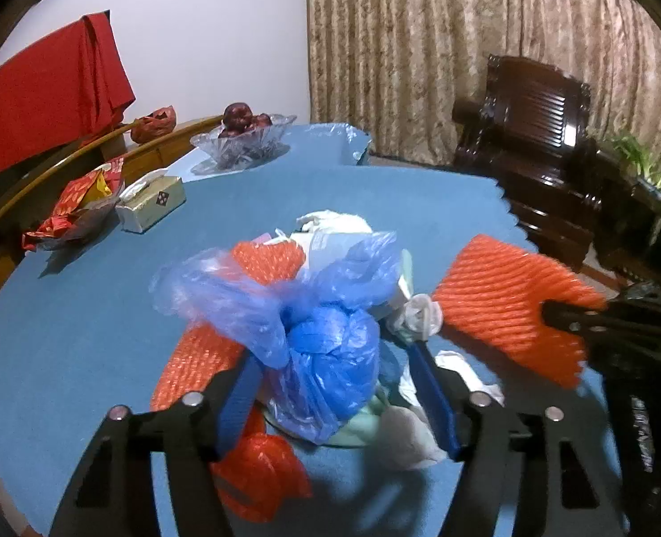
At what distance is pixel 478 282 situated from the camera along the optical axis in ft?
0.636

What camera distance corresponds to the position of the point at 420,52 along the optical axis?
1499mm

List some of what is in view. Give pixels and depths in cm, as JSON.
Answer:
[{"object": "red plastic bag", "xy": [260, 477], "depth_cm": 9.8}, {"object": "knotted blue plastic bag", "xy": [326, 347], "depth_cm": 12.2}]

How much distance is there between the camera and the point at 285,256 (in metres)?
0.157

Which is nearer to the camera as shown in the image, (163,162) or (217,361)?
(217,361)

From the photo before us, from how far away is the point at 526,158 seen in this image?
48.23 inches

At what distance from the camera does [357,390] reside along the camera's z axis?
119 millimetres

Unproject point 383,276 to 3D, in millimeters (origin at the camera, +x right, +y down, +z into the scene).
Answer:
(29, 4, 146)

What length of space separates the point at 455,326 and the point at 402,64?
2.218 metres

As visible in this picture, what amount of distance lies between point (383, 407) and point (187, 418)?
0.108 metres

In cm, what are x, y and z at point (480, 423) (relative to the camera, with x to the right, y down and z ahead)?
(4.2, 4.3, 5.9)

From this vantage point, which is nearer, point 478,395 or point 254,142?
point 478,395

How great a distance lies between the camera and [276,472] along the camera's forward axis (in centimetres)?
10.2

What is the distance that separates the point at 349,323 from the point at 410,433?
6.9cm

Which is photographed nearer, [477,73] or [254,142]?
[254,142]

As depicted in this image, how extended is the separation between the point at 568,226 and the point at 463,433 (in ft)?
4.412

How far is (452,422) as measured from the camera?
2.54 inches

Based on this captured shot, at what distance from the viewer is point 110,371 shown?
7.39 inches
